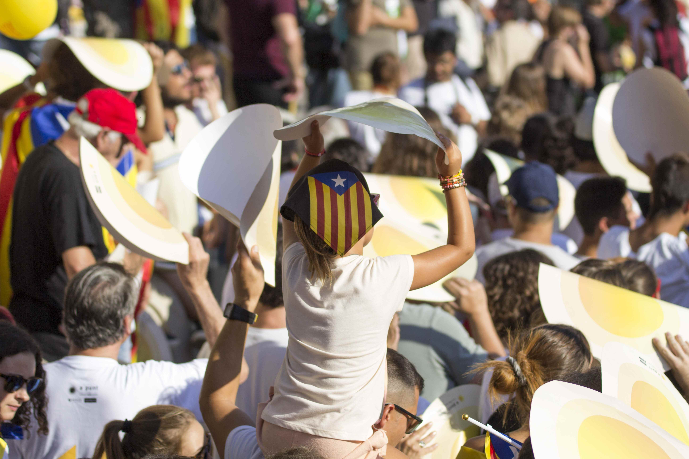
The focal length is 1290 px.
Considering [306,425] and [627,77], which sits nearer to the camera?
[306,425]

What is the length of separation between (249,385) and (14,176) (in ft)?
7.07

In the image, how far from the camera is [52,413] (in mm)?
4164

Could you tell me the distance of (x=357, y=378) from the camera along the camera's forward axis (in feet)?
10.1

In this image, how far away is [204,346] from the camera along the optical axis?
5395 mm

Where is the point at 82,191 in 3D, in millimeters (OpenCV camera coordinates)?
(-1088, -158, 5348)

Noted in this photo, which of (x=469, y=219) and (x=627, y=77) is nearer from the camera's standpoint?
(x=469, y=219)

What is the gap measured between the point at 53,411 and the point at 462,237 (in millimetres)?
1628

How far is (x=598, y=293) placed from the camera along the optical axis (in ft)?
14.5

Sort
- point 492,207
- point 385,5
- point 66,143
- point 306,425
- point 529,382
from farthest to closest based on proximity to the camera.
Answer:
point 385,5 → point 492,207 → point 66,143 → point 529,382 → point 306,425

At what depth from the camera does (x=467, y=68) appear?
45.2 ft

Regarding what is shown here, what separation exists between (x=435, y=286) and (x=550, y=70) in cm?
800

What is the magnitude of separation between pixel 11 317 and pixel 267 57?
6087mm

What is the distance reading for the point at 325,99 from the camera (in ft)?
43.8

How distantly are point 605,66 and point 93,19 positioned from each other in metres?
6.04

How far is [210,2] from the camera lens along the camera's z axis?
12.4 meters

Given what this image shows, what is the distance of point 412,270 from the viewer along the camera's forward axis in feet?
10.2

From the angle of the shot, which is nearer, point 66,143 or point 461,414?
point 461,414

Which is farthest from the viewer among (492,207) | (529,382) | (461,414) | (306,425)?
(492,207)

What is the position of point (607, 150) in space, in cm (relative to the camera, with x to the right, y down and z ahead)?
(161, -49, 789)

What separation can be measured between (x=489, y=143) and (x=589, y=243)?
234 cm

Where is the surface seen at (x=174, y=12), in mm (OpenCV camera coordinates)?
(-1660, -2118, 12562)

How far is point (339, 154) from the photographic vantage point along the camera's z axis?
7.99 m
